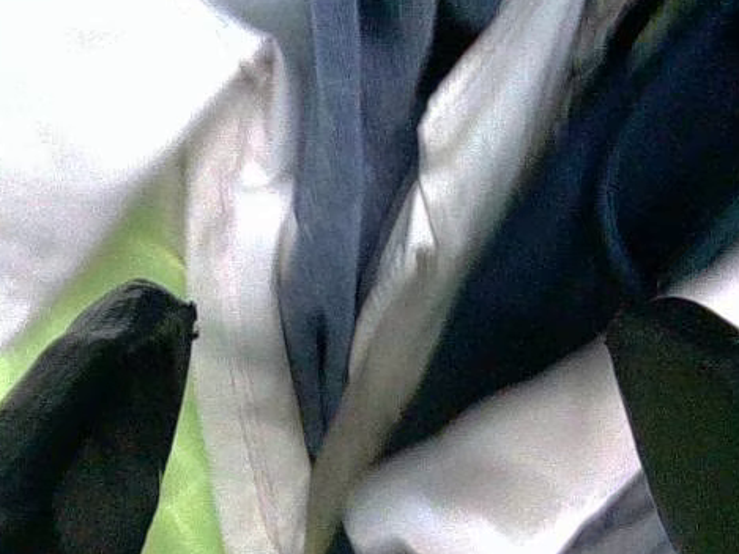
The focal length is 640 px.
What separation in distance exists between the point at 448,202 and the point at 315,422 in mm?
154

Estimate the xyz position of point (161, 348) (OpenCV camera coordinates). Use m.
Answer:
(-0.028, 0.010, 0.086)

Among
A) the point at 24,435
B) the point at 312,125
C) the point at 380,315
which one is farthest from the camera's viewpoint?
the point at 380,315

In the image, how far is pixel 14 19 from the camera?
0.384 ft

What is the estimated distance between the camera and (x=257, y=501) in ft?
0.995

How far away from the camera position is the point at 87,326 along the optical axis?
0.079 m

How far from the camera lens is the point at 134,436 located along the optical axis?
0.077 m

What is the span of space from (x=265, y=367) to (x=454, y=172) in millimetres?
121

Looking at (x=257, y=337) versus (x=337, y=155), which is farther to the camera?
(x=257, y=337)

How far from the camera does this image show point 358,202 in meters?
0.202

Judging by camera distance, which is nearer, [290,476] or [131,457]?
[131,457]

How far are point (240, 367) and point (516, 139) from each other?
0.466 ft

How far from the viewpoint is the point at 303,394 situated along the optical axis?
0.978 feet

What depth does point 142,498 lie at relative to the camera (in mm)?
82

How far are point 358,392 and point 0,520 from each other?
9.43 inches

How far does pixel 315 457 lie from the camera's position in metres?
0.329

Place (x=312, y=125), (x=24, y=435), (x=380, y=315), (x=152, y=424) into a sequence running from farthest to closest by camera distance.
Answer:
(x=380, y=315) → (x=312, y=125) → (x=152, y=424) → (x=24, y=435)

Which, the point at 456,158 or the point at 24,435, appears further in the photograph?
the point at 456,158

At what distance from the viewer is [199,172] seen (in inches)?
7.28

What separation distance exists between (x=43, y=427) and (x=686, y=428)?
0.077 metres

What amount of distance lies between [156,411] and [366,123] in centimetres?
11.4

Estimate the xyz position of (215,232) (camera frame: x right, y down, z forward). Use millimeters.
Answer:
(-53, -15, 218)

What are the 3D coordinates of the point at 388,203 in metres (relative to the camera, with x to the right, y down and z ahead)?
(0.006, -0.025, 0.217)
